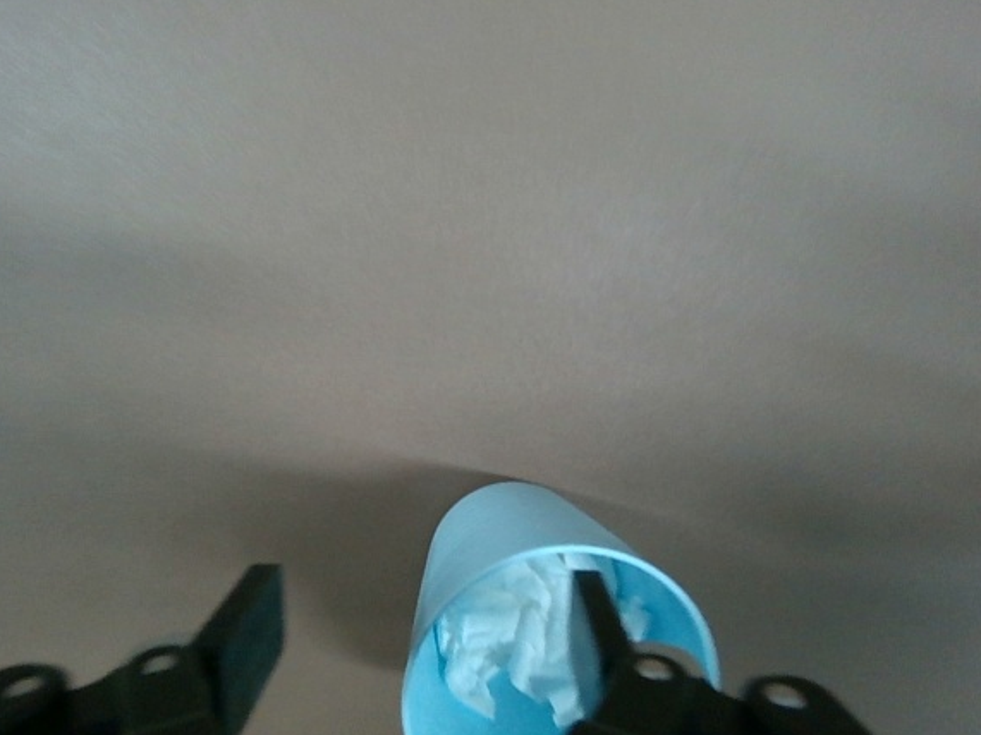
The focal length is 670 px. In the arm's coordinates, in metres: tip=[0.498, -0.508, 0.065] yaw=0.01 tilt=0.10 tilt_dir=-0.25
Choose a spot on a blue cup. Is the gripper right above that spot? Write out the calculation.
Blue cup: pixel (509, 522)
Spot straight below the gripper: (425, 619)
Error right in the image ≈ 0.024 m
Error up in the image ≈ 0.017 m
Image right, in the arm's axes = (cos(yaw), sin(yaw)) = (cos(0.01), sin(0.01)) = (1.000, 0.010)
Image up, in the arm's axes = (-sin(yaw), cos(yaw)) = (-0.010, 1.000)
Move = error right × image right + error up × image up = 0.024 × (1.000, 0.010) + 0.017 × (-0.010, 1.000) = (0.024, 0.017) m
Target = tip + move = (0.498, -0.508) + (0.024, 0.017) = (0.522, -0.491) m
Length of the move = √(0.024² + 0.017²) = 0.029 m
Lined up (within 0.02 m)? 0.029 ≥ 0.02, so no
